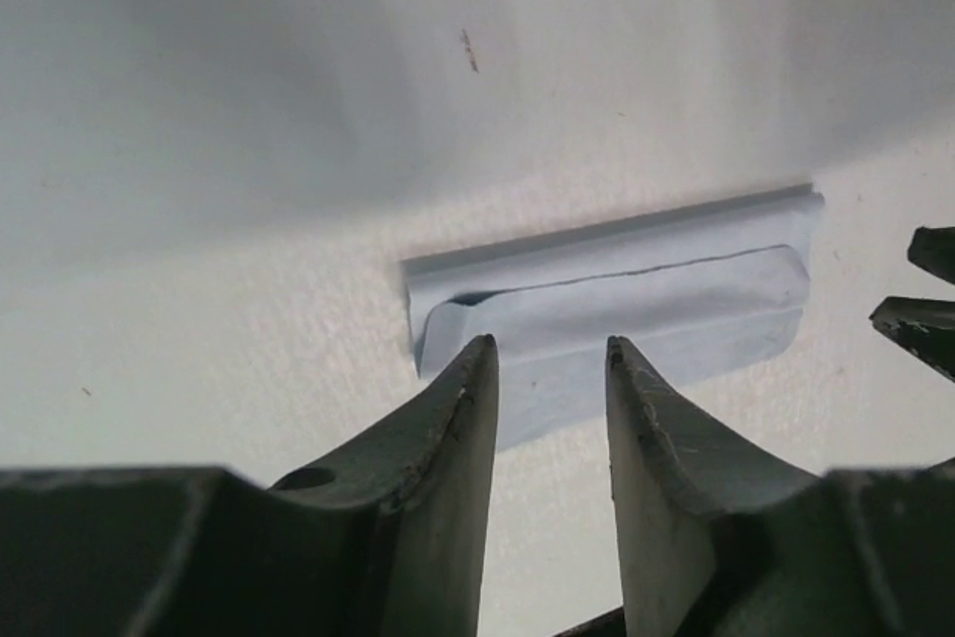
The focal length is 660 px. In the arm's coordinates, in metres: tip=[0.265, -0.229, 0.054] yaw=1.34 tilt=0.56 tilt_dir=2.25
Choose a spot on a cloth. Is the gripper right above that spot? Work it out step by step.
Cloth: at (686, 280)
Going straight down, the gripper lands at: (493, 269)
Error right in the picture ~ 0.064 m
Error up in the picture ~ -0.015 m
Picture right, in the arm's axes = (cos(yaw), sin(yaw)) = (cos(1.34), sin(1.34)) = (0.229, 0.973)
Picture up, in the arm's axes = (-sin(yaw), cos(yaw)) = (-0.973, 0.229)
Move = error right * picture right + error up * picture up = 0.064 * (0.229, 0.973) + (-0.015) * (-0.973, 0.229) = (0.029, 0.059) m
Target = tip + move = (0.265, -0.229) + (0.029, 0.059) = (0.294, -0.170) m
Length of the move = sqrt(0.029**2 + 0.059**2) = 0.066 m
Lined up (within 0.02 m)? 0.066 >= 0.02, so no
